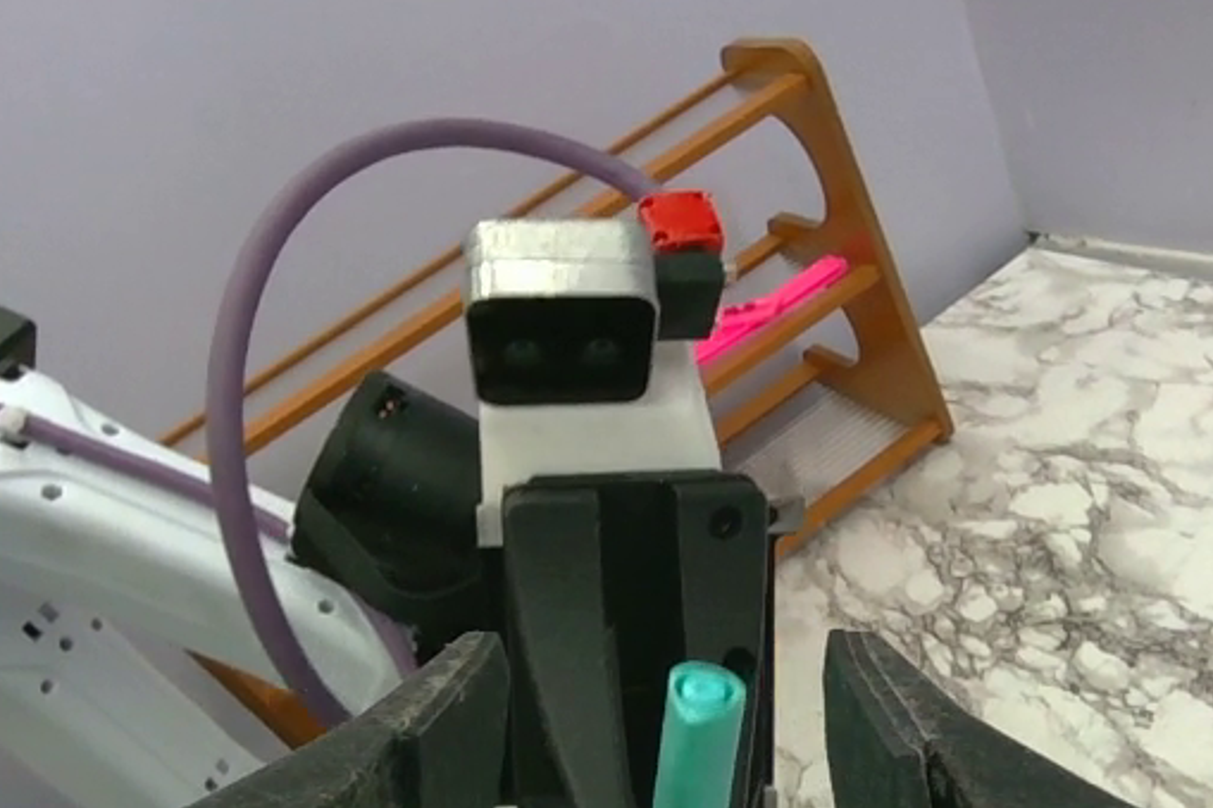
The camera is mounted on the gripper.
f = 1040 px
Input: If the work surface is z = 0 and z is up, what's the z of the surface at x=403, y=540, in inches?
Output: 12.6 inches
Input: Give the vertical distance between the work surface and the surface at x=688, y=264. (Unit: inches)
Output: 14.6 inches
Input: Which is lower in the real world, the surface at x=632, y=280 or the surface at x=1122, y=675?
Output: The surface at x=1122, y=675
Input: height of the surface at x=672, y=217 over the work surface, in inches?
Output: 14.8 inches
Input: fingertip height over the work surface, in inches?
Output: 14.3 inches
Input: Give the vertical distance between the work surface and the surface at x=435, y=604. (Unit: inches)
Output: 11.7 inches
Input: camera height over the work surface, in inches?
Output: 18.0 inches
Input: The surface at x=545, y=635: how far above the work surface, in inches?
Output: 13.1 inches
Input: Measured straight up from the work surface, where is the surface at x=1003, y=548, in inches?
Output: 0.0 inches
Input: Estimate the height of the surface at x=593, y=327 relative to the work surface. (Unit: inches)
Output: 14.7 inches
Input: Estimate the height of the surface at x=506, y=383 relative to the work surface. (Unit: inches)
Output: 14.5 inches
